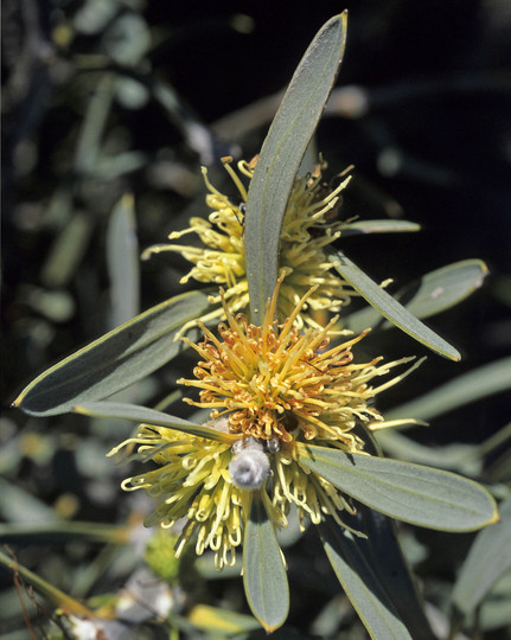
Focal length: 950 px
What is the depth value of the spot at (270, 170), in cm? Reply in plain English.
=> The spot at (270, 170) is at a depth of 22.7 cm.
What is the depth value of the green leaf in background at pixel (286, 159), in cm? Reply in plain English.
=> The green leaf in background at pixel (286, 159) is at a depth of 22.5 cm.
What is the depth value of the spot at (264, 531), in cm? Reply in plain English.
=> The spot at (264, 531) is at a depth of 23.2 cm.
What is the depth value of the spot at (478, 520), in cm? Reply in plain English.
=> The spot at (478, 520) is at a depth of 20.7 cm.
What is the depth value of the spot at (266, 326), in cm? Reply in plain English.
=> The spot at (266, 326) is at a depth of 23.7 cm.
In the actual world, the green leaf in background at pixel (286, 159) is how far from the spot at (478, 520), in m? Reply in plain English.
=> The distance separating the green leaf in background at pixel (286, 159) and the spot at (478, 520) is roughly 0.094 m.
